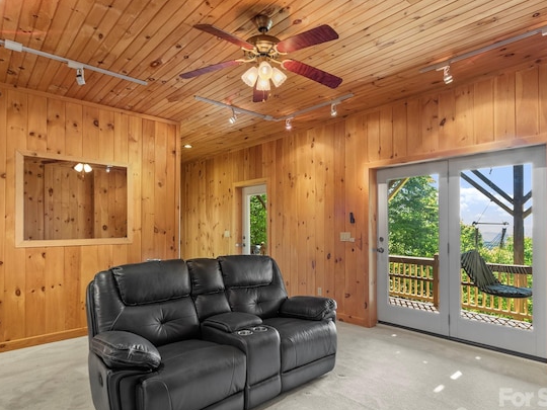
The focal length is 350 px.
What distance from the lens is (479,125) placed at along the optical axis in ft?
11.5

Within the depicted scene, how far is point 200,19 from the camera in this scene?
2.50 meters

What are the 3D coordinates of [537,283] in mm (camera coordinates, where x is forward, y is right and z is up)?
(3229, 2454, -735)

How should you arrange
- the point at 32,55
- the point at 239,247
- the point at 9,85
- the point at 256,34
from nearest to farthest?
the point at 256,34 < the point at 32,55 < the point at 9,85 < the point at 239,247

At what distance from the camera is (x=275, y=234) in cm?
585

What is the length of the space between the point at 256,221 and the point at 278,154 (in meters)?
1.50

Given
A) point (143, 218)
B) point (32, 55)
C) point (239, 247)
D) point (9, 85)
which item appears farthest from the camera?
point (239, 247)

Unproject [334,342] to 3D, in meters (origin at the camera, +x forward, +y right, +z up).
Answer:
(2.95, 0.52, -1.16)

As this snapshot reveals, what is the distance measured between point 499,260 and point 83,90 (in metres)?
4.75

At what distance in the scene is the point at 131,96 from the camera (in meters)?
4.08

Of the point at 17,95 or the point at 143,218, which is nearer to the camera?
the point at 17,95

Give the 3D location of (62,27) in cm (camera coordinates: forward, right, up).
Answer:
(262, -155, 130)

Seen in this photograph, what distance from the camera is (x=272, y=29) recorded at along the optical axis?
261cm

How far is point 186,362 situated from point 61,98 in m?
3.50

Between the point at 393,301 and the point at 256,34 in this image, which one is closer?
the point at 256,34

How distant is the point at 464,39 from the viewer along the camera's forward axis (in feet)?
9.16

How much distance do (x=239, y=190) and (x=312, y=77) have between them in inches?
173

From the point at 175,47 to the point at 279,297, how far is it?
236cm

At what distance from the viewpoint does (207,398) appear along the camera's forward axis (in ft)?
6.79

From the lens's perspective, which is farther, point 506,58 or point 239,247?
point 239,247

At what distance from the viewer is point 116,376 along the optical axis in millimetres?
1869

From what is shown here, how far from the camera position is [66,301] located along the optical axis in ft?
13.3

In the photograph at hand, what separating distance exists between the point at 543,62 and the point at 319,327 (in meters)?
3.04
